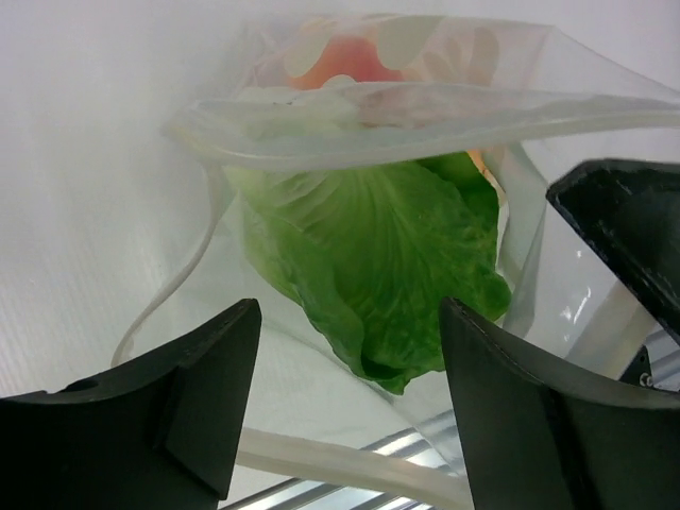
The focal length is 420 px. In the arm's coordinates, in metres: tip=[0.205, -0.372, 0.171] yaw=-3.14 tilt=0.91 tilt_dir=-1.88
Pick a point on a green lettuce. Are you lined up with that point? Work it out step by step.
Green lettuce: at (372, 249)
Spot straight below the gripper: (319, 297)
Error right in the picture ≈ 0.024 m
Error up in the picture ≈ 0.021 m
Picture right, in the arm's axes = (cos(yaw), sin(yaw)) = (cos(-3.14), sin(-3.14)) = (-1.000, -0.002)
Picture up, in the arm's axes = (-sin(yaw), cos(yaw)) = (0.002, -1.000)
Move = error right * picture right + error up * picture up = 0.024 * (-1.000, -0.002) + 0.021 * (0.002, -1.000) = (-0.024, -0.021) m
New position = tip + move = (0.205, -0.372) + (-0.024, -0.021) = (0.181, -0.393) m
Length of the move = sqrt((-0.024)^2 + (-0.021)^2) = 0.032 m
Lined up (within 0.02 m)? 0.032 >= 0.02, so no
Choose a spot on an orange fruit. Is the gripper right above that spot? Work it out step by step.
Orange fruit: at (341, 58)
Spot straight below the gripper: (319, 297)
Error right in the picture ≈ 0.049 m
Error up in the picture ≈ 0.158 m
Picture right, in the arm's axes = (cos(yaw), sin(yaw)) = (cos(-3.14), sin(-3.14)) = (-1.000, -0.002)
Picture up, in the arm's axes = (-sin(yaw), cos(yaw)) = (0.002, -1.000)
Move = error right * picture right + error up * picture up = 0.049 * (-1.000, -0.002) + 0.158 * (0.002, -1.000) = (-0.049, -0.158) m
New position = tip + move = (0.205, -0.372) + (-0.049, -0.158) = (0.156, -0.530) m
Length of the move = sqrt((-0.049)^2 + (-0.158)^2) = 0.165 m
Lined up (within 0.02 m)? 0.165 >= 0.02, so no
